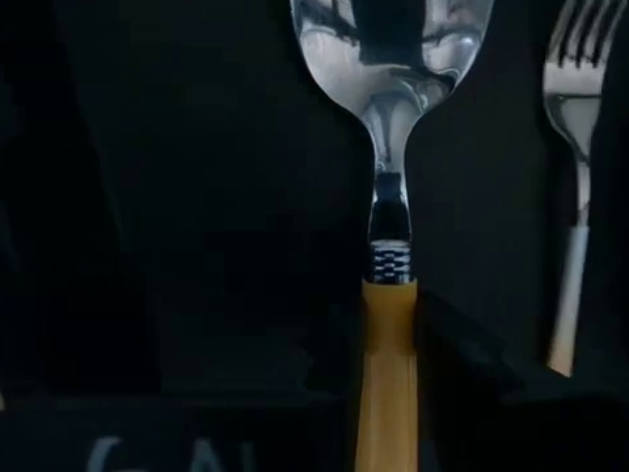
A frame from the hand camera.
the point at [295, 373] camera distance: 2.5 inches
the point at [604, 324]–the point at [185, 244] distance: 5.8 inches
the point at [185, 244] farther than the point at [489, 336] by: 1.2 inches
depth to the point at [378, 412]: 4.1 inches
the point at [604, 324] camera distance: 5.8 inches
